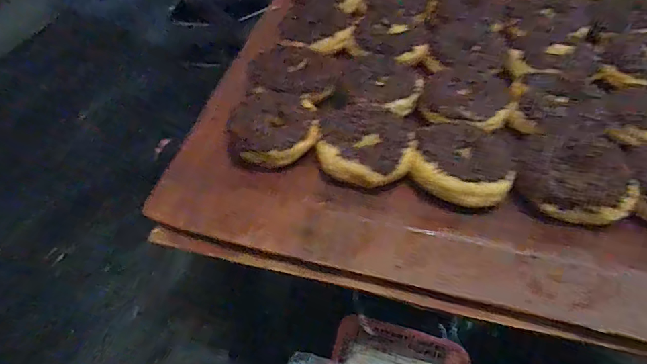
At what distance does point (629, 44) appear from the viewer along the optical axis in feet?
1.59

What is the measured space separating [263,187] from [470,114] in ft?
0.73

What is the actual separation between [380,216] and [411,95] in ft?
0.48

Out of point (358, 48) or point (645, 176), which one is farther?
point (358, 48)

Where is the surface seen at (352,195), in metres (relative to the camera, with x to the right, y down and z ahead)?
(0.028, 0.013, 0.397)

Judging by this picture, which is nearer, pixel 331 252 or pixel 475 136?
pixel 331 252

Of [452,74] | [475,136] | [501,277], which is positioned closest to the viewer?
[501,277]

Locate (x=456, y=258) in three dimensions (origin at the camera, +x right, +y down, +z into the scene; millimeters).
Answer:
(109, 63, 346)

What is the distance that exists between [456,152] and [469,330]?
43.5 centimetres

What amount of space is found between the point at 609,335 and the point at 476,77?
274 millimetres

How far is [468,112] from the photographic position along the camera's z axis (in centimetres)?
42.5

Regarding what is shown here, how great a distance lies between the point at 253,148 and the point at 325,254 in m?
0.13

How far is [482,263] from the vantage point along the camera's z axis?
0.34m

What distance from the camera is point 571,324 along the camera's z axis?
0.32 m

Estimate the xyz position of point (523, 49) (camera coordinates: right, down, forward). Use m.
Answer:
(0.233, -0.155, 0.491)

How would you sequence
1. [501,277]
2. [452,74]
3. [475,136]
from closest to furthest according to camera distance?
[501,277] → [475,136] → [452,74]

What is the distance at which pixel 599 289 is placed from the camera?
0.34 meters

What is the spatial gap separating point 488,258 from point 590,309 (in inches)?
3.06

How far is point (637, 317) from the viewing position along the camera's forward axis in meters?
0.32

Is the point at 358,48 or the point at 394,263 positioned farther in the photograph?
the point at 358,48

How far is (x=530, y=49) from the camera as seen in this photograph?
489mm

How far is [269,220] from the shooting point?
382 millimetres

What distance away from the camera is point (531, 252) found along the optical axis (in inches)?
13.92
